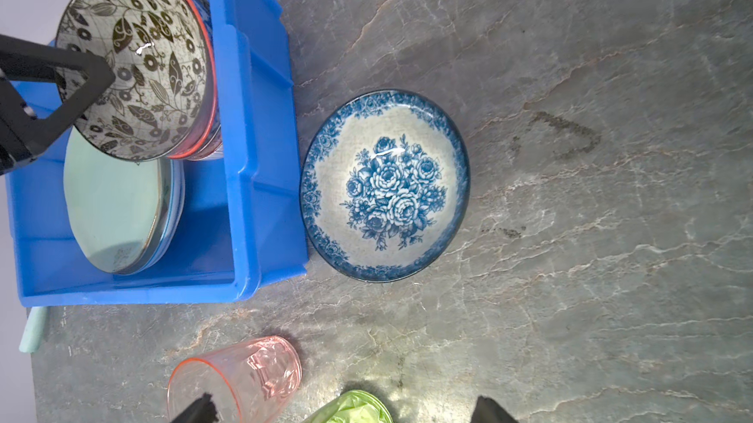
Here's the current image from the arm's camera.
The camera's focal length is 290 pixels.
> To slide the blue bin seen at [239, 244] toward the centre of the photo, which side of it should I push, right or left?
left
> Where would you grab the blue bin seen at [239, 244], its right or left side, to pull it in toward the middle of the image?
right
